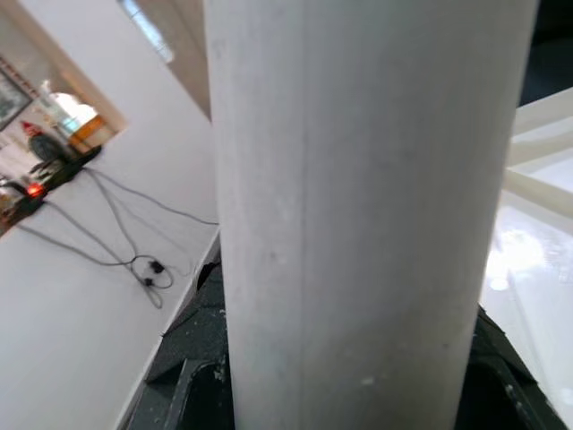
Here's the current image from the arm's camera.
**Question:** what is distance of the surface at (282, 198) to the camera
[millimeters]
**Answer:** 51 millimeters

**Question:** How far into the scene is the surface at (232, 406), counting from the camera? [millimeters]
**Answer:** 63 millimeters

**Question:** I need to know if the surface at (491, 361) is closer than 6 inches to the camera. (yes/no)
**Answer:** yes

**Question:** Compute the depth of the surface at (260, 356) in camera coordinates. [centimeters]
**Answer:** 5.6 centimeters

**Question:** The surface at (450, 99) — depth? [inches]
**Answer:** 1.8 inches

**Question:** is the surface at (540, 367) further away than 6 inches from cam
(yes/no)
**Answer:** yes

